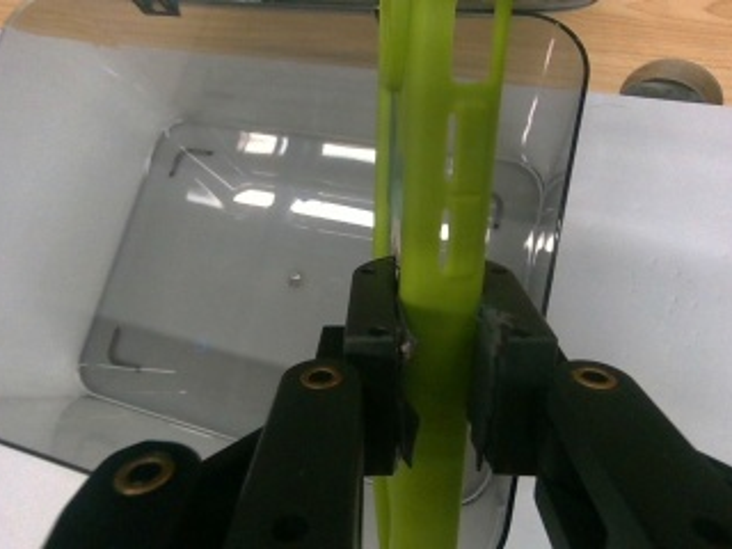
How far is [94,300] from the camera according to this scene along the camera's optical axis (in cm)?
28.0

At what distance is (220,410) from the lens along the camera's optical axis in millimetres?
251

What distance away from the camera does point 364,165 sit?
26.4 centimetres

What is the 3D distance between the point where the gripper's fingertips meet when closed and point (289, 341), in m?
0.150

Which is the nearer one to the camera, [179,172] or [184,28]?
[184,28]

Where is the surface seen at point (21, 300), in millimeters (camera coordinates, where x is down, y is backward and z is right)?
(12, -237, -162)

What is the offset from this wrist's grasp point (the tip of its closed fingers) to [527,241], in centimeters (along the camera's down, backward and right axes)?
(-2.2, -12.3, 6.5)

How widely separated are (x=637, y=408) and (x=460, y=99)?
2.01 inches

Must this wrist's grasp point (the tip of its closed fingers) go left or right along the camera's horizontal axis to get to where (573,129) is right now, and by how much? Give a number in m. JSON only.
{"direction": "right", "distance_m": 0.049}

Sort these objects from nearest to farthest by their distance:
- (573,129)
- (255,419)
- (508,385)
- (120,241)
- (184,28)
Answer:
(508,385) → (573,129) → (184,28) → (255,419) → (120,241)

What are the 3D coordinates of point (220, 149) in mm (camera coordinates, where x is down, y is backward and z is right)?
(-72, -287, -83)

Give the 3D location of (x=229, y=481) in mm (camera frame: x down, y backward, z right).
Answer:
(27, -66, -18)

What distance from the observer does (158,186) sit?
29.1cm

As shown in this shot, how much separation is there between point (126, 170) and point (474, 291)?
0.846 feet

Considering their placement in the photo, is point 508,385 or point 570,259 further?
point 570,259

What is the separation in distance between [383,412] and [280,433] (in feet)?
0.070

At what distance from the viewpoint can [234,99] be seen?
0.959ft

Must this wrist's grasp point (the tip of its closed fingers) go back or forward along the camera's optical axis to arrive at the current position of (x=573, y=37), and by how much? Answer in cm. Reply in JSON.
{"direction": "forward", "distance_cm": 3.5}

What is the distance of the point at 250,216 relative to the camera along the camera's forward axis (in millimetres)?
272

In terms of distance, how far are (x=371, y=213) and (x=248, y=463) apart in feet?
0.648

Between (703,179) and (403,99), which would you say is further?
(703,179)

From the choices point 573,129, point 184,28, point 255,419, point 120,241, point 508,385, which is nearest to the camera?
point 508,385

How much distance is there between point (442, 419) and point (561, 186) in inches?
3.31

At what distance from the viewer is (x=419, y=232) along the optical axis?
0.084 m

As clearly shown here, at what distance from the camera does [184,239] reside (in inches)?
10.96

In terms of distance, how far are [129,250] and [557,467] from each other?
0.271 meters

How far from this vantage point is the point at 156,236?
0.283 meters
